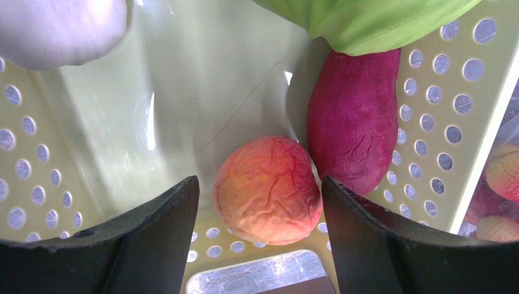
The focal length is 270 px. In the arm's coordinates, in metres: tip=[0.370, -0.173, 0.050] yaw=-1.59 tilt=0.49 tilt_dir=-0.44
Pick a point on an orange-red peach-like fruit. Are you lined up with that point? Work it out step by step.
Orange-red peach-like fruit: at (267, 202)
Going straight down, the gripper lands at: (260, 180)
Error right in the image ~ 0.000 m
Error up in the image ~ 0.000 m
Image right, in the arm's axes = (cos(yaw), sin(yaw)) = (cos(-1.59), sin(-1.59)) = (-0.019, -1.000)
Image up, in the arm's axes = (-sin(yaw), cos(yaw)) = (1.000, -0.019)
Move = error right * image right + error up * image up = 0.000 * (-0.019, -1.000) + 0.000 * (1.000, -0.019) = (0.000, 0.000) m
New position = tip + move = (0.370, -0.173) + (0.000, 0.000) = (0.370, -0.173) m
Length of the move = sqrt(0.000**2 + 0.000**2) = 0.000 m
Lined up (within 0.02 m)? 0.000 < 0.02, so yes
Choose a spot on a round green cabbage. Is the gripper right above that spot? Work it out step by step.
Round green cabbage: at (365, 27)
Going straight down, the gripper lands at: (260, 180)
Error right in the image ~ 0.023 m
Error up in the image ~ 0.079 m
Image right, in the arm's axes = (cos(yaw), sin(yaw)) = (cos(-1.59), sin(-1.59)) = (-0.019, -1.000)
Image up, in the arm's axes = (-sin(yaw), cos(yaw)) = (1.000, -0.019)
Move = error right * image right + error up * image up = 0.023 * (-0.019, -1.000) + 0.079 * (1.000, -0.019) = (0.079, -0.025) m
New position = tip + move = (0.370, -0.173) + (0.079, -0.025) = (0.449, -0.198) m
Length of the move = sqrt(0.079**2 + (-0.025)**2) = 0.083 m
Lined up (within 0.02 m)? 0.083 >= 0.02, so no
